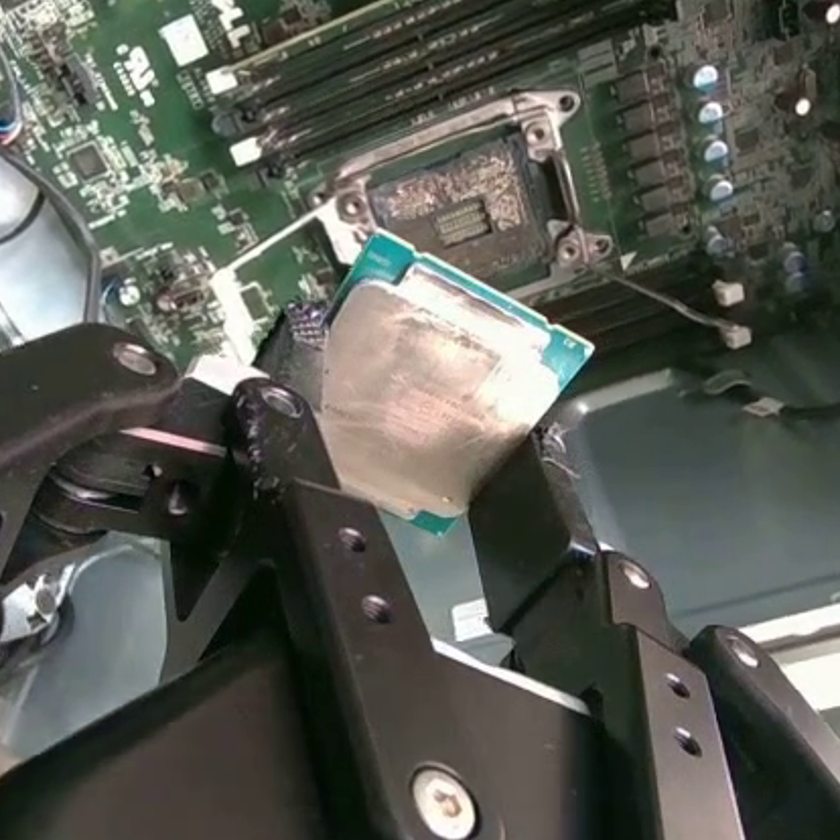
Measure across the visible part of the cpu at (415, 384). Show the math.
Physical size ≈ 3.9 cm
Edges: (326, 335), (516, 441)
Size in the image = √((516 - 326)² + (441 - 335)²) = 218 px
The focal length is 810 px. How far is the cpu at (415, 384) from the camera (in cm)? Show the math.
Depth = focal length × physical size / size in the image = 810 × 3.9 / 218 = 14.5 cm
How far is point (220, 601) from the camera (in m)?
0.097
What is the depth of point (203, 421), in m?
0.112
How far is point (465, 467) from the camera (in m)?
0.149
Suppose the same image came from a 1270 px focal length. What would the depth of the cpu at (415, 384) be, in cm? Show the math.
Depth = focal length × physical size / size in the image = 1270 × 3.9 / 218 = 22.7 cm
